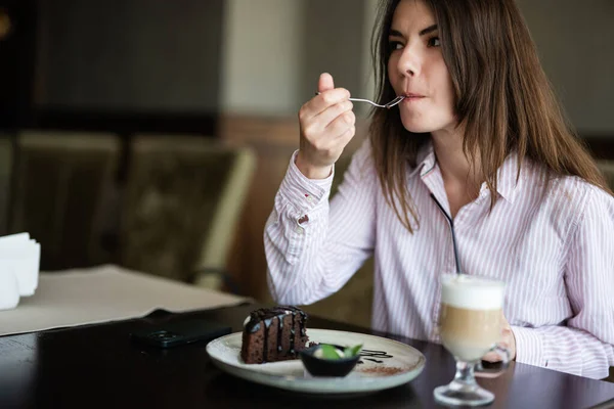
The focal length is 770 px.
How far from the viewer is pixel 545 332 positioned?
135cm

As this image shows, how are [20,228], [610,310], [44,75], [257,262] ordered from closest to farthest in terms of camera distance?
[610,310] < [20,228] < [257,262] < [44,75]

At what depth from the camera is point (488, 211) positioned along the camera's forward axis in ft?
4.80

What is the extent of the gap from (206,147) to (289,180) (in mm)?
1124

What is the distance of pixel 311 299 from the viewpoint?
5.19ft

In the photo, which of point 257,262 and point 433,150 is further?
point 257,262

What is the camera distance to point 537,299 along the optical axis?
1.40 meters

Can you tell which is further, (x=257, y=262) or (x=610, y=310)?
(x=257, y=262)

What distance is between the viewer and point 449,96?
55.9 inches

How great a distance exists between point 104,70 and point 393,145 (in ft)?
12.8

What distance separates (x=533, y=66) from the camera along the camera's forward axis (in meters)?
1.44

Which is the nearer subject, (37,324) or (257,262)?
(37,324)

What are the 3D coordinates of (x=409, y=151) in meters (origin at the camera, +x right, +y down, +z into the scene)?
(0.22, -0.11, 1.64)

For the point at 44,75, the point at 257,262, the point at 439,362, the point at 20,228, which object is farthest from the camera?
the point at 44,75

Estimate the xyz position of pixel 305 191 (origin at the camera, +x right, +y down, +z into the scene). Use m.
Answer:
(0.00, -0.02, 1.39)

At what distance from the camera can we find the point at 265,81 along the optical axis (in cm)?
498

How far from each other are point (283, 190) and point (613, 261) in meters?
0.59

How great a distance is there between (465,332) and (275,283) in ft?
2.27

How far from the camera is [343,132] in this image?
4.09 feet

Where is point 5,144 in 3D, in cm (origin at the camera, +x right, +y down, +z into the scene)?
(-109, -22, 279)

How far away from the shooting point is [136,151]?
102 inches

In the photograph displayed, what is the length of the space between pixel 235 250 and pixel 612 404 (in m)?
2.71

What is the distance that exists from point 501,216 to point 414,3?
43 centimetres
